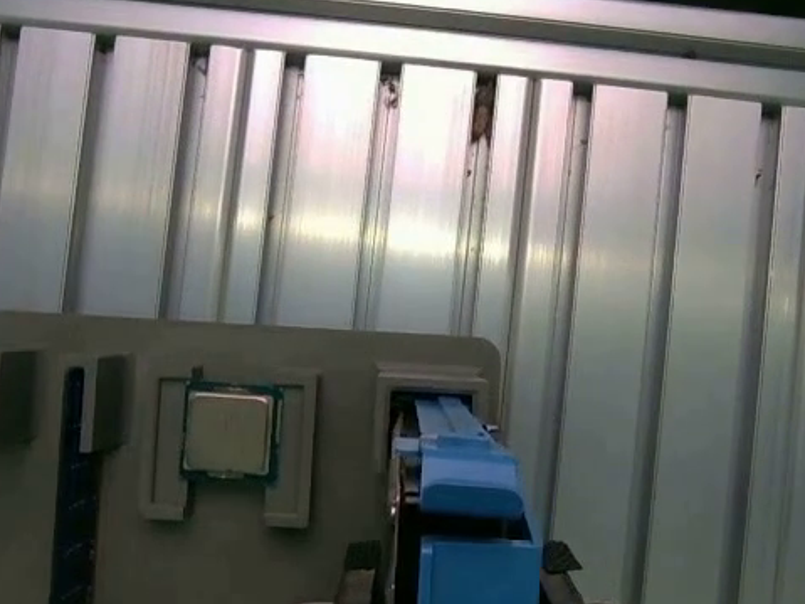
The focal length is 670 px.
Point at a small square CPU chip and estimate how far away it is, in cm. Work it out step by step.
Position in the image: (229, 433)
Endpoints: (227, 477), (233, 387)
Span in pixels = √((233 - 227)² + (477 - 387)²) = 90 px
Physical span ≈ 3.4 cm
Depth = focal length · physical span / span in pixels = 670 · 3.4 / 90 = 25.3 cm
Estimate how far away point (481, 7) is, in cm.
27.7
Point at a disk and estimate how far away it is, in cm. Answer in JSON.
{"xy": [469, 569], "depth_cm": 11.3}
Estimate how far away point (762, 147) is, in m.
0.28
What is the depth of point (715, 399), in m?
0.27
